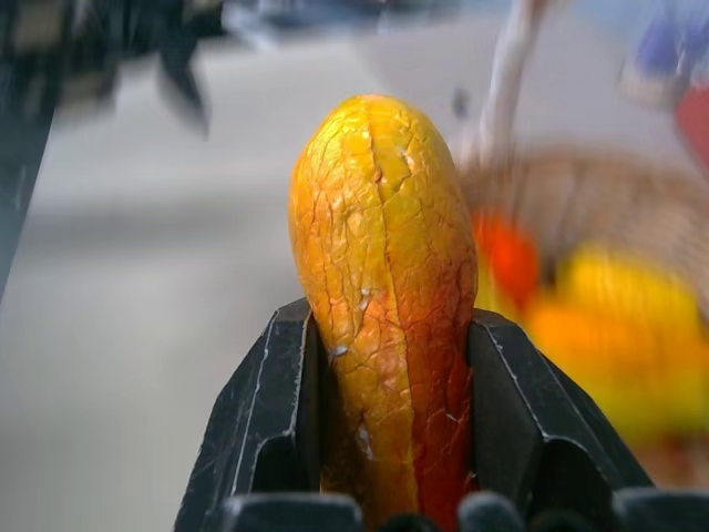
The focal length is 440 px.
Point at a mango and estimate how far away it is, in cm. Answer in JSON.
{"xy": [384, 288], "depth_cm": 7.3}
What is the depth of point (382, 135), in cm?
8.2
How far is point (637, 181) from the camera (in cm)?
24.5
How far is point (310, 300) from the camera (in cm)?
8.1
